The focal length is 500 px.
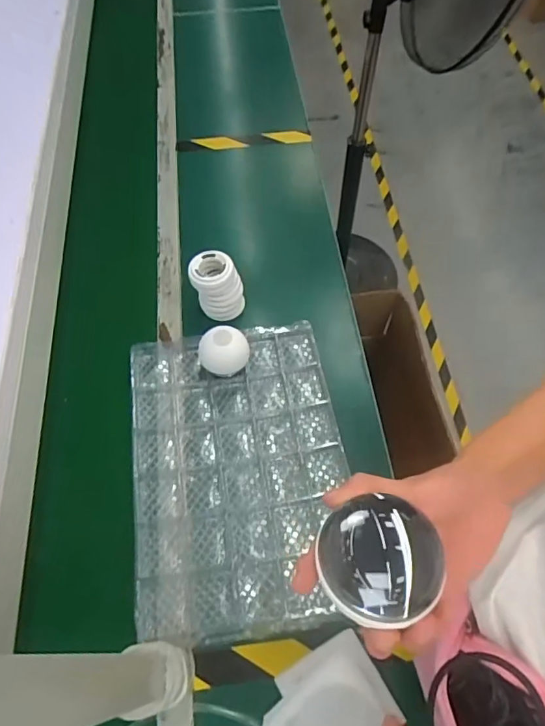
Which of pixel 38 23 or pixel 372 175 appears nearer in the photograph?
pixel 38 23

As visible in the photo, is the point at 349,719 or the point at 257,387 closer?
the point at 349,719

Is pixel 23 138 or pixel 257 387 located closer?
pixel 257 387

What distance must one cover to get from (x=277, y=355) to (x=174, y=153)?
1.954ft

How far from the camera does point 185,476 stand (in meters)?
0.732

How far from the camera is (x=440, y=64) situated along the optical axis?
1109 mm

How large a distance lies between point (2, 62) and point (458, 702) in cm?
183.1

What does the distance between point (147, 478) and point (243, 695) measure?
304 millimetres

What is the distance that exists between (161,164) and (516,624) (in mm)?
1068

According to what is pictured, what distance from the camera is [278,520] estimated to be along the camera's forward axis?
699 mm

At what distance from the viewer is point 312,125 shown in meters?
2.402

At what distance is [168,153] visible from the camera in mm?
1143

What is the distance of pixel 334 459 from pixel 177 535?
248 mm

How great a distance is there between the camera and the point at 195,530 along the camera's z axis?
0.695 meters

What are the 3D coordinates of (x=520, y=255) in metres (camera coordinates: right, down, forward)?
(0.999, -0.431, 2.038)

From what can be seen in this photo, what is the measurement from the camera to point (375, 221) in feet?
6.908

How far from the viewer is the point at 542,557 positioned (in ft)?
1.344

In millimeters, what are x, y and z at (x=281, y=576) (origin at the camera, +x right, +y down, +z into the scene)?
(11, 280, 656)

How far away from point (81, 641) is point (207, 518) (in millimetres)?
345

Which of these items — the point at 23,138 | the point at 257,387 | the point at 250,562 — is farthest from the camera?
the point at 23,138

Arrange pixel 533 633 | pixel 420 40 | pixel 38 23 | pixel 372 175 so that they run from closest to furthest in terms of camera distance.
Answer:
pixel 533 633, pixel 420 40, pixel 38 23, pixel 372 175

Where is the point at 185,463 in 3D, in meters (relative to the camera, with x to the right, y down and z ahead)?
(-0.130, 0.151, 0.747)

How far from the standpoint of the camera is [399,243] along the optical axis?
6.836 ft
